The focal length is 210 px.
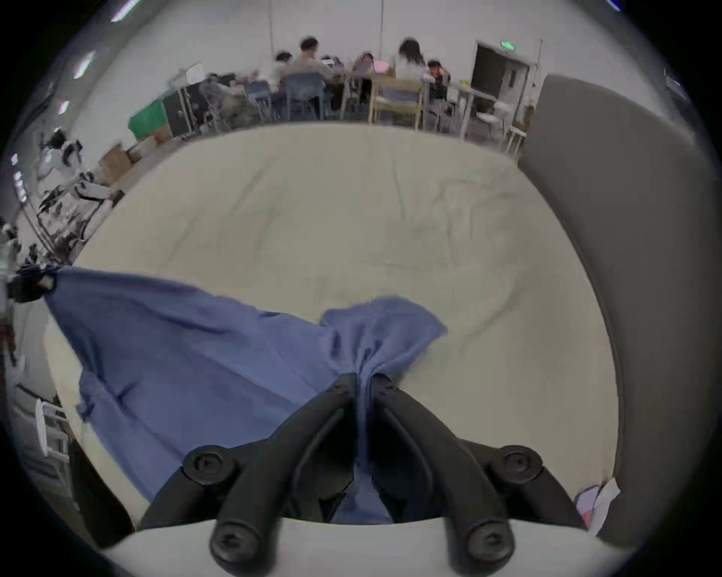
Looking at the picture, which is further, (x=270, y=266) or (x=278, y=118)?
(x=278, y=118)

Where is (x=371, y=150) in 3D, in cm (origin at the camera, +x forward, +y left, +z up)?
(61.3, -3.5, 45.8)

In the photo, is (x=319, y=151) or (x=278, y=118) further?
(x=278, y=118)

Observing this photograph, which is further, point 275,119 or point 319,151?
point 275,119

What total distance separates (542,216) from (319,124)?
101.1 cm

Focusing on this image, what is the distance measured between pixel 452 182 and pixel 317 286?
48.0 centimetres

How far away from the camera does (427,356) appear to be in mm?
266

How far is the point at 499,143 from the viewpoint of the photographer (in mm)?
2769

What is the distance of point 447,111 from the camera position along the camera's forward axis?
2.663 meters

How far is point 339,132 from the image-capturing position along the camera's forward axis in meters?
0.734

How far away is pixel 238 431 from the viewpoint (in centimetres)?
16.1

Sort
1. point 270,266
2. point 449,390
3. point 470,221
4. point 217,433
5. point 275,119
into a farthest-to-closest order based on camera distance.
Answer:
1. point 275,119
2. point 470,221
3. point 270,266
4. point 449,390
5. point 217,433

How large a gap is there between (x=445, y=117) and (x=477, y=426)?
4.217 metres

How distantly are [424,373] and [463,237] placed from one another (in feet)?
0.925

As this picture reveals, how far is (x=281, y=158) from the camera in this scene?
0.579 metres

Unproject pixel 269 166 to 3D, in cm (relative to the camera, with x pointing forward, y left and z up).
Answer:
(54.7, 27.9, 37.1)

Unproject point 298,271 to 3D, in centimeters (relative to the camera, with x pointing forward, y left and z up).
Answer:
(33.4, 10.0, 2.8)

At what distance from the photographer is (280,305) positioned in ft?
0.989

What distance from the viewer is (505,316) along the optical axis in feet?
0.979

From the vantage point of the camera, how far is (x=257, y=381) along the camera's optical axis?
0.585ft

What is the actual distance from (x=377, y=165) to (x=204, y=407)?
64.6 centimetres

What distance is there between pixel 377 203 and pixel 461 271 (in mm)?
228

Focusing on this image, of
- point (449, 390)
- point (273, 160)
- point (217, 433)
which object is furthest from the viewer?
point (273, 160)
